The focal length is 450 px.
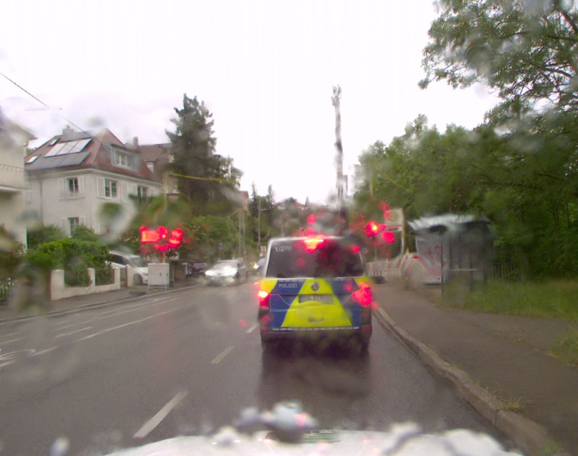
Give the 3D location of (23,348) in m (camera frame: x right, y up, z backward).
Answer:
(-4.71, -2.12, -7.96)

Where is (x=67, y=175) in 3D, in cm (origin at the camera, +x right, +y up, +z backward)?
(-1717, 389, -3566)

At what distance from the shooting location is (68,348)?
7.93 metres

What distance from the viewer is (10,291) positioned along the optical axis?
19629mm

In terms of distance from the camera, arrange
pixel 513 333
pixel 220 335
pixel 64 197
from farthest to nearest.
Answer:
1. pixel 64 197
2. pixel 220 335
3. pixel 513 333

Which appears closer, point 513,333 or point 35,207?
point 513,333

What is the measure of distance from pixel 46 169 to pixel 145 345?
33502 millimetres

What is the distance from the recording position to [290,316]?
7045 millimetres

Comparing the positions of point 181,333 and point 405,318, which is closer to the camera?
point 181,333

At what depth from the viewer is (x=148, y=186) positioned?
41441 mm

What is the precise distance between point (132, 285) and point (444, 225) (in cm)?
1650

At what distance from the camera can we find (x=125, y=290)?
22385mm

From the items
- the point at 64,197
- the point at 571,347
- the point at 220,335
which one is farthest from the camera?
the point at 64,197

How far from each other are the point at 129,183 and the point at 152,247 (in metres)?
7.91

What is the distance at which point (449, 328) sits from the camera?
8.92 metres

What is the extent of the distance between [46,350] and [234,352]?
3.52 m

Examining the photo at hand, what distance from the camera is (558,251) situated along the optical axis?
55.2ft

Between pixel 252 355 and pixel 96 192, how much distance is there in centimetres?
3207

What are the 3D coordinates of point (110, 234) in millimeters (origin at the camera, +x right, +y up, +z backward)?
(-13256, -555, -33973)

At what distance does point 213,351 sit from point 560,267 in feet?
54.5

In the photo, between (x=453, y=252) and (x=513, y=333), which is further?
(x=453, y=252)

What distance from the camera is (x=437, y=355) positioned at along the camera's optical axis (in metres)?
6.34

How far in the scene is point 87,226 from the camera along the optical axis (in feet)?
114
